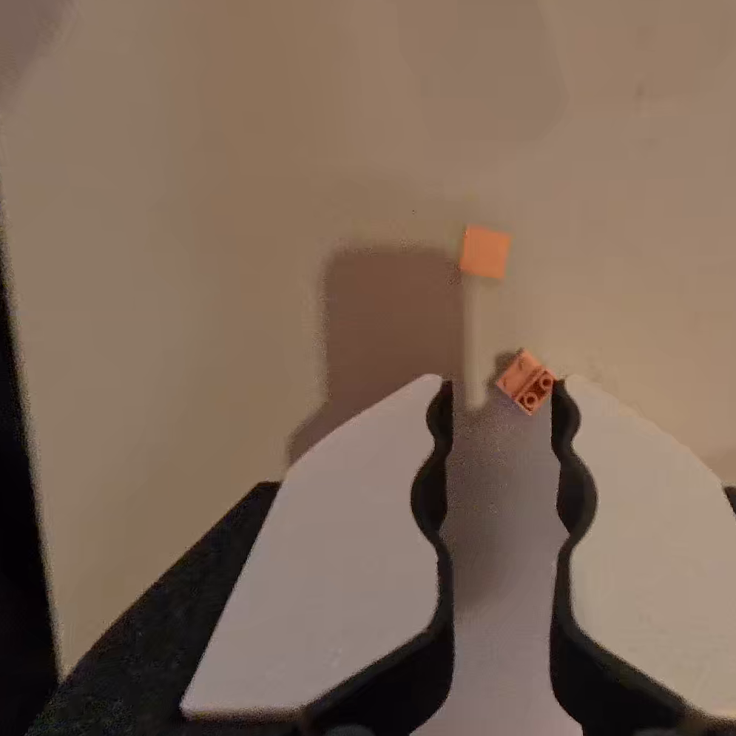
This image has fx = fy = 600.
- In three-dimensional space, how far apart are the spot at (x=673, y=234) and the spot at (x=708, y=715) (meters)? Tell me briefly.
- Close to 0.183 meters.
- Work out how far the spot at (x=304, y=183) is from the camera's viewpoint. I need it in meters. Tell me briefly.
- Depth: 0.225 meters.
- Determine whether the spot at (x=677, y=674) is located at a distance greater than 0.03 meters from the camera. (yes/no)
- Yes.
- which of the spot at (x=673, y=234) and the spot at (x=398, y=702) does the camera see from farther away
Tell me briefly.
- That would be the spot at (x=673, y=234).
- The spot at (x=160, y=694): more than 0.03 meters from the lens or not? (yes/no)
- Yes.
